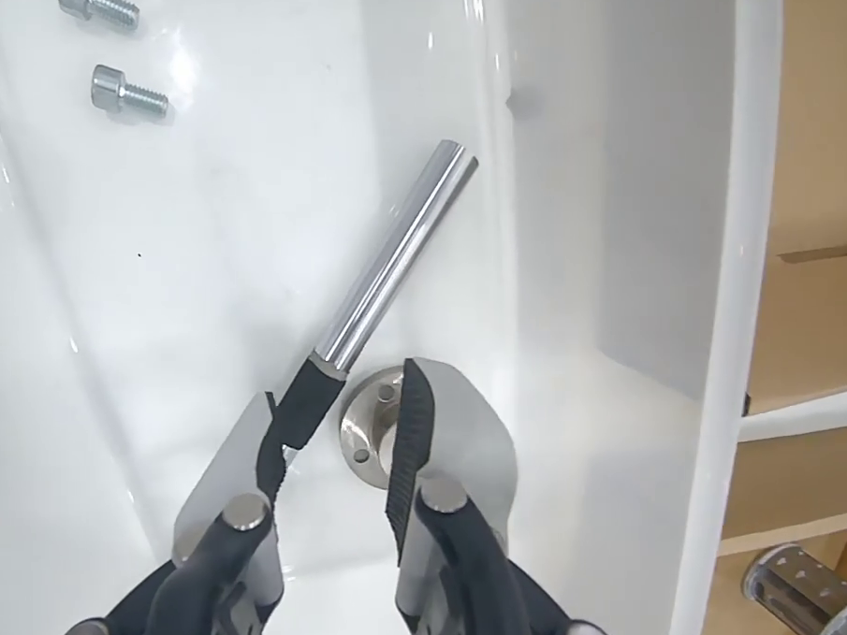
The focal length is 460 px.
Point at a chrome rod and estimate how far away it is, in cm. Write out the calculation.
Pixel: (447, 171)
Edges: (327, 363), (462, 146)
Size in the image = √((462 − 327)² + (363 − 146)²) = 256 px
Actual size ≈ 9.5 cm
Depth = focal length × actual size / size in the image = 460 × 9.5 / 256 = 17.1 cm
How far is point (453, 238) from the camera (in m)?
0.177
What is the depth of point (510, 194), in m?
0.171
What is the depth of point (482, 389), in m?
0.201
